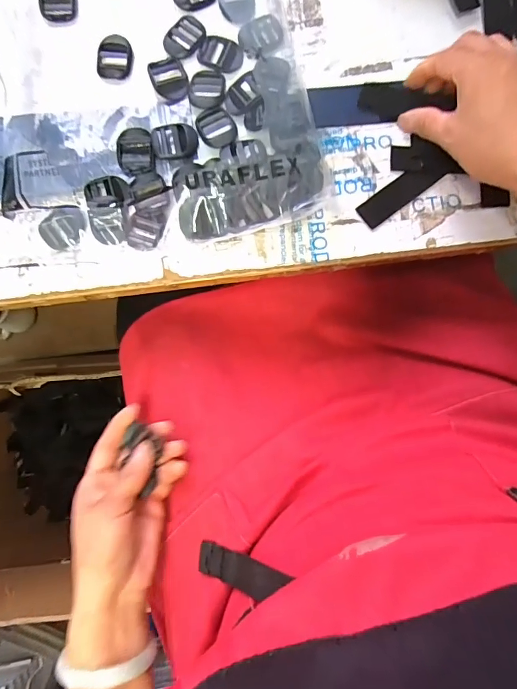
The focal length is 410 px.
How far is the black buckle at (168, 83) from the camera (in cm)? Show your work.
Endpoints: (162, 60), (176, 102)
Actual size ≈ 4.0 cm
Apparent size = √((176 − 162)² + (102 − 60)²) = 44 px
Distance from the camera = focal length × actual size / apparent size = 410 × 4.0 / 44 = 37.3 cm
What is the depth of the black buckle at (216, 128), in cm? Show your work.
Endpoints: (207, 110), (225, 146)
Actual size ≈ 3.6 cm
Apparent size = √((225 − 207)² + (146 − 110)²) = 40 px
Distance from the camera = focal length × actual size / apparent size = 410 × 3.6 / 40 = 36.9 cm
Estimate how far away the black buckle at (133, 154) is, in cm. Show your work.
Endpoints: (134, 127), (134, 175)
Actual size ≈ 4.1 cm
Apparent size = 175 − 127 = 48 px
Distance from the camera = focal length × actual size / apparent size = 410 × 4.1 / 48 = 35.0 cm
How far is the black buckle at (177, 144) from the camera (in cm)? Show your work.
Endpoints: (151, 141), (198, 141)
Actual size ≈ 4.1 cm
Apparent size = 198 − 151 = 47 px
Distance from the camera = focal length × actual size / apparent size = 410 × 4.1 / 47 = 35.8 cm
